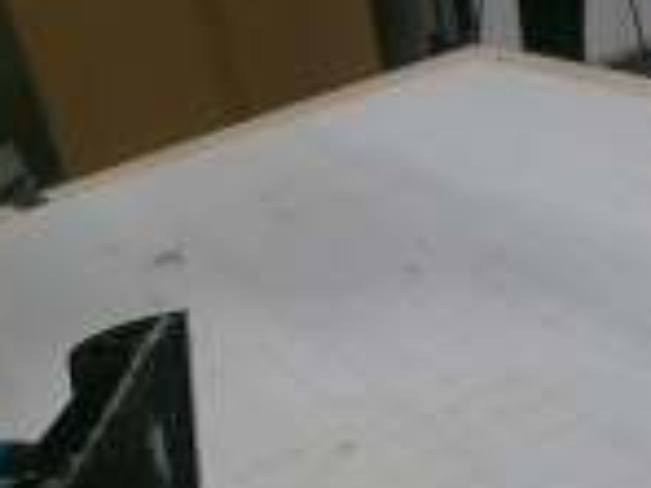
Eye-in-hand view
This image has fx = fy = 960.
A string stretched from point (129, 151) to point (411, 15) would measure 0.81 m.
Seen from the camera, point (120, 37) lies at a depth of 1.98 m.
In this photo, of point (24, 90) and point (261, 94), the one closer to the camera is point (261, 94).
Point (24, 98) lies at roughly 2.62 m from the camera.
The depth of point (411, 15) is 2.43 m.
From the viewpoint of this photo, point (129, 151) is 2.06 m away.
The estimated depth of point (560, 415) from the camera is 0.35 m.
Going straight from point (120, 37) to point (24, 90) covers 0.74 m.
